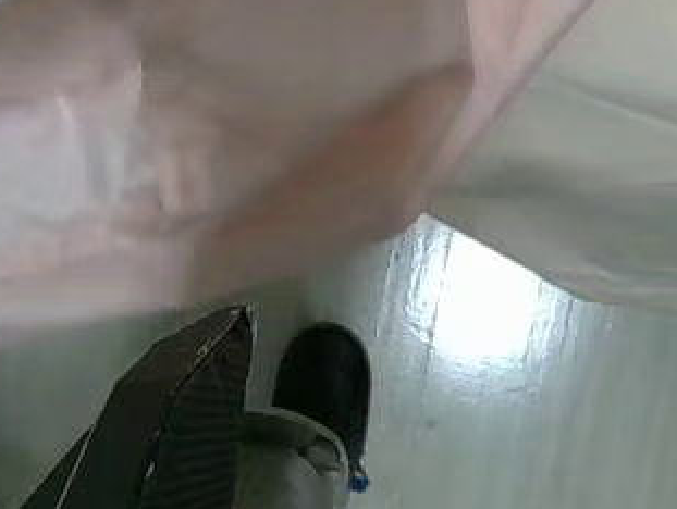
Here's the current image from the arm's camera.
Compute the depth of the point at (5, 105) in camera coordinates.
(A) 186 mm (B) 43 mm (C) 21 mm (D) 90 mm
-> A
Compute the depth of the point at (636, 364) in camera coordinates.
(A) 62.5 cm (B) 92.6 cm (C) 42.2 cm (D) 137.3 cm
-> A
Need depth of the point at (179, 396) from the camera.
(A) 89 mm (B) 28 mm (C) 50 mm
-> A
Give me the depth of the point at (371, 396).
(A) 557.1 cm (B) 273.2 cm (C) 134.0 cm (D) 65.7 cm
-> D
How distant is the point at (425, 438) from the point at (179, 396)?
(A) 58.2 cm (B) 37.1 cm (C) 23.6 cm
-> A
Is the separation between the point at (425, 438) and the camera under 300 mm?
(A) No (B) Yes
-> A
